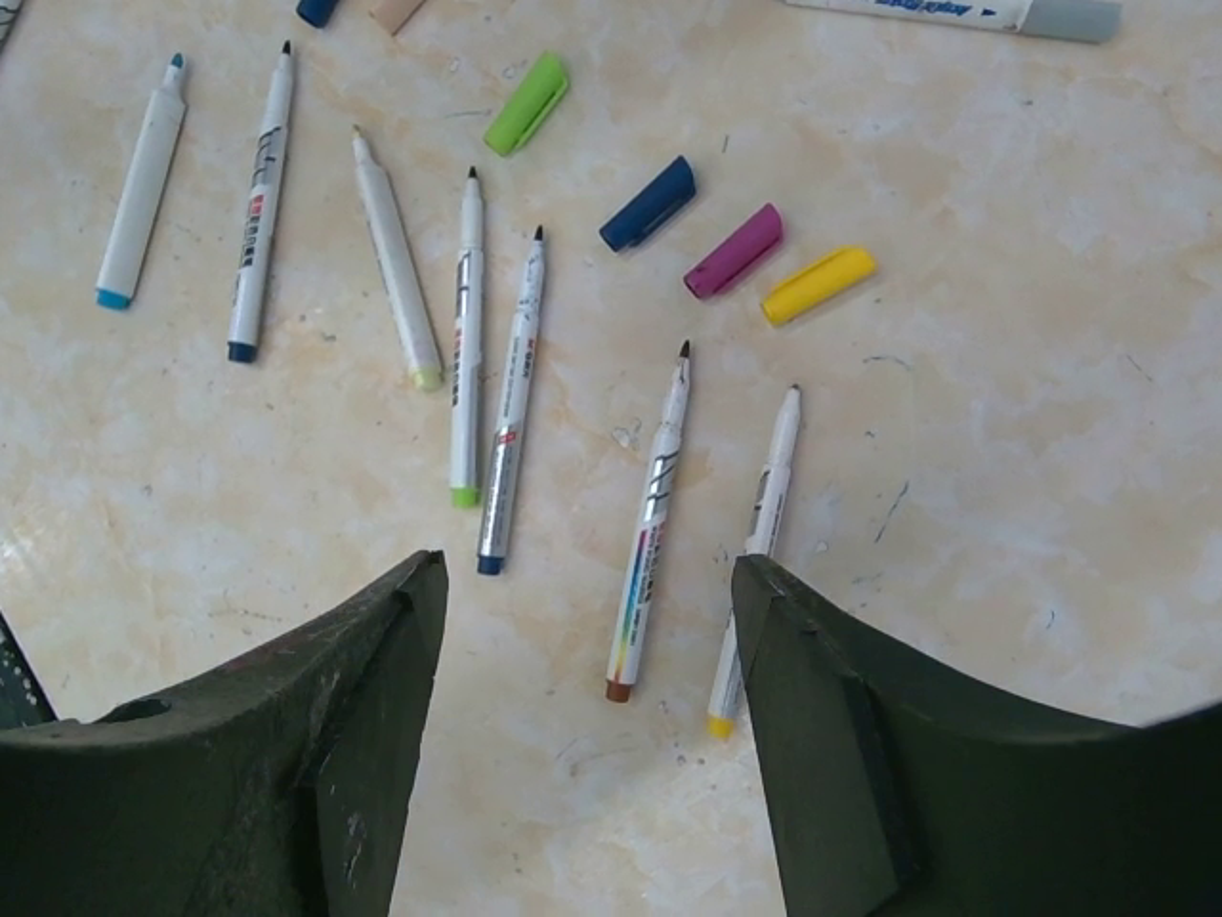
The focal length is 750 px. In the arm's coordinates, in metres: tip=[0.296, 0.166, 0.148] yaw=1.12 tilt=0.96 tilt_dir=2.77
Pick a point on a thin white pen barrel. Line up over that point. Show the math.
Thin white pen barrel: pixel (163, 115)
Spot straight below the gripper: (634, 547)
Offset right in the image ≈ -0.199 m
Offset up in the image ≈ 0.178 m
Image right, in the arm's axes = (cos(yaw), sin(yaw)) = (cos(1.12), sin(1.12)) = (0.436, 0.900)
Image up, in the arm's axes = (-sin(yaw), cos(yaw)) = (-0.900, 0.436)
Move = offset right * image right + offset up * image up = -0.199 * (0.436, 0.900) + 0.178 * (-0.900, 0.436) = (-0.247, -0.101) m
Target = tip + move = (0.296, 0.166) + (-0.247, -0.101) = (0.049, 0.065) m
Length of the move = sqrt((-0.247)^2 + (-0.101)^2) = 0.267 m
Already lined up (within 0.02 m)? 0.267 >= 0.02, so no
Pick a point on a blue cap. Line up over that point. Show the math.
Blue cap: pixel (673, 190)
Spot straight below the gripper: (634, 547)
Offset right in the image ≈ 0.014 m
Offset up in the image ≈ 0.132 m
Image right, in the arm's axes = (cos(yaw), sin(yaw)) = (cos(1.12), sin(1.12)) = (0.436, 0.900)
Image up, in the arm's axes = (-sin(yaw), cos(yaw)) = (-0.900, 0.436)
Move = offset right * image right + offset up * image up = 0.014 * (0.436, 0.900) + 0.132 * (-0.900, 0.436) = (-0.113, 0.070) m
Target = tip + move = (0.296, 0.166) + (-0.113, 0.070) = (0.183, 0.236) m
Length of the move = sqrt((-0.113)^2 + 0.070^2) = 0.133 m
Already lined up (within 0.02 m)? 0.133 >= 0.02, so no
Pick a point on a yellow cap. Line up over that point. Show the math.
Yellow cap: pixel (842, 268)
Spot straight below the gripper: (634, 547)
Offset right in the image ≈ 0.075 m
Offset up in the image ≈ 0.101 m
Image right, in the arm's axes = (cos(yaw), sin(yaw)) = (cos(1.12), sin(1.12)) = (0.436, 0.900)
Image up, in the arm's axes = (-sin(yaw), cos(yaw)) = (-0.900, 0.436)
Move = offset right * image right + offset up * image up = 0.075 * (0.436, 0.900) + 0.101 * (-0.900, 0.436) = (-0.058, 0.112) m
Target = tip + move = (0.296, 0.166) + (-0.058, 0.112) = (0.238, 0.278) m
Length of the move = sqrt((-0.058)^2 + 0.112^2) = 0.126 m
Already lined up (within 0.02 m)? 0.126 >= 0.02, so no
